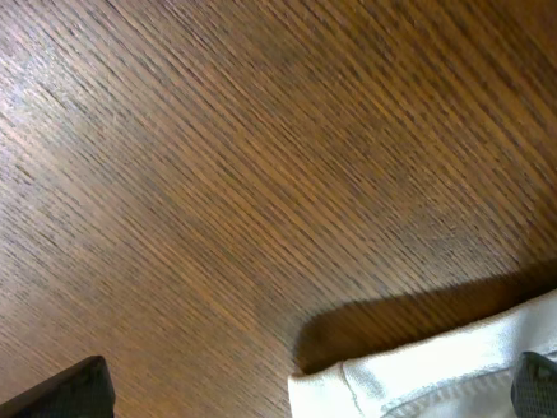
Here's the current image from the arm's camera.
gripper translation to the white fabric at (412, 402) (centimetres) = right by 2.9; down by 2.5; forward by 1.5
